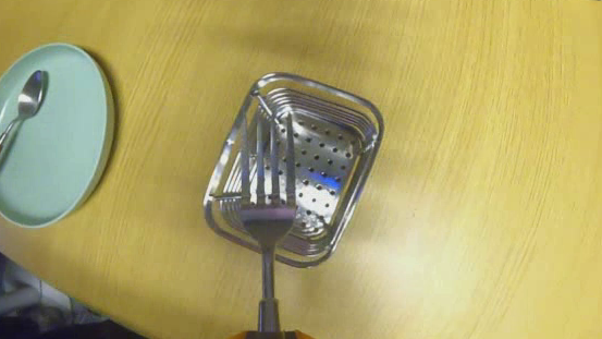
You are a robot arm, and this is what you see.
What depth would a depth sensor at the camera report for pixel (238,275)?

277 mm

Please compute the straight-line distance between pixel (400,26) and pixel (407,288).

256 mm

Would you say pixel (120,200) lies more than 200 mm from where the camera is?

Yes

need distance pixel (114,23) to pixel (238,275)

321 mm

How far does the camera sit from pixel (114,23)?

316 mm

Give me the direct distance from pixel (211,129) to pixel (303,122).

83 mm

